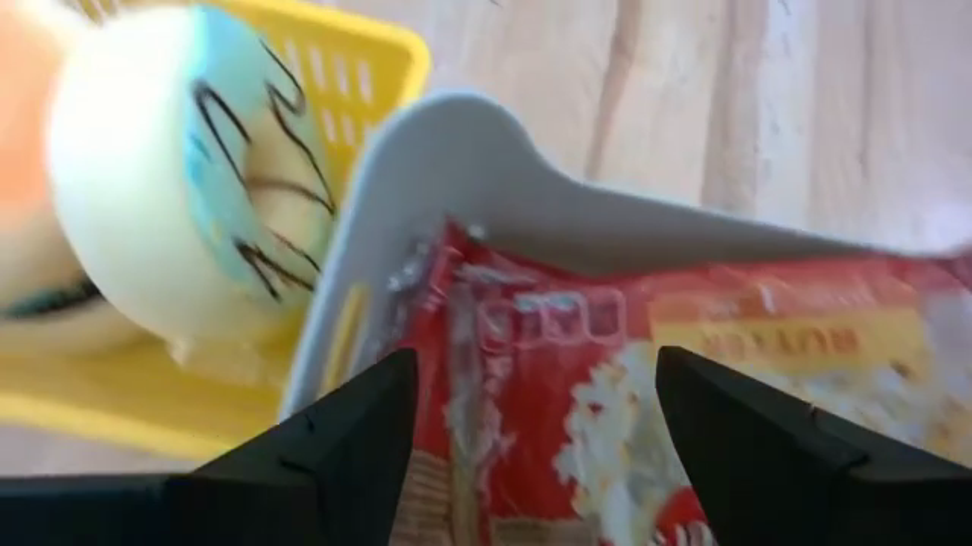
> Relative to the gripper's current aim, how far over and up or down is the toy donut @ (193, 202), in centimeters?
6.7cm to the left, 3.7cm up
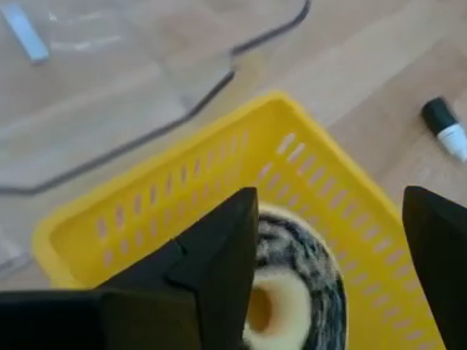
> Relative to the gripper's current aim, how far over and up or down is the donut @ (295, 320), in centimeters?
0.9cm to the left, 6.0cm down
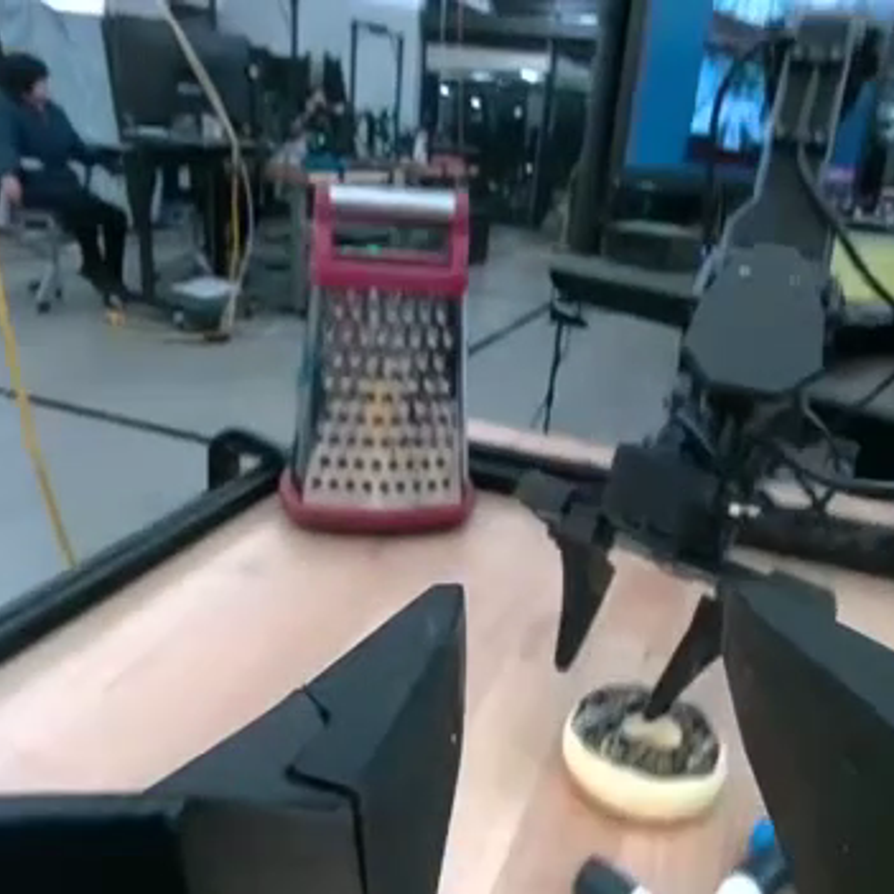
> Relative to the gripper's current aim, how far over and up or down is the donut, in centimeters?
5.2cm to the right, 21.3cm down
